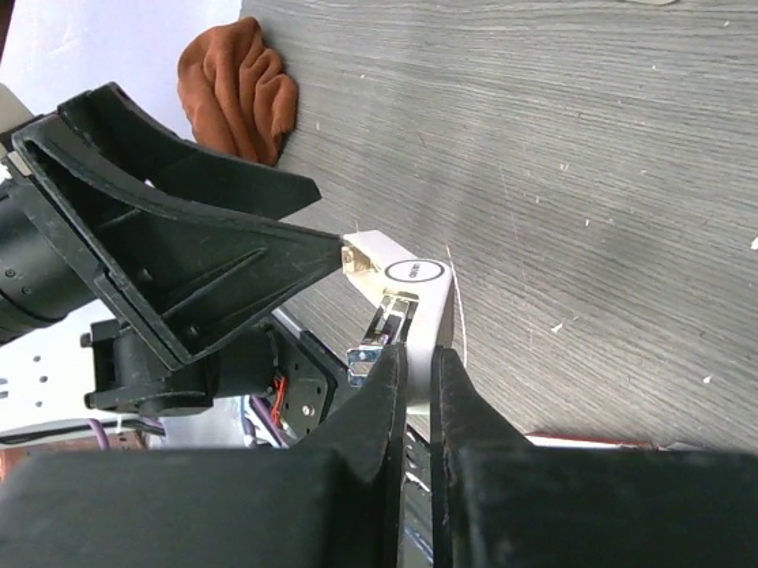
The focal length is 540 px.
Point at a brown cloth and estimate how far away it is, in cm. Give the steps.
Position in the image: (237, 94)
Edges: (188, 117), (290, 78)
Apparent size = √((290 - 188)² + (117 - 78)²) = 109 px
Physical size ≈ 10.4 cm
Depth = focal length × physical size / apparent size = 540 × 10.4 / 109 = 51.5 cm
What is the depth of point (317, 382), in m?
0.45
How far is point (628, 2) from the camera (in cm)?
26.0
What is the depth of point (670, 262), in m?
0.24
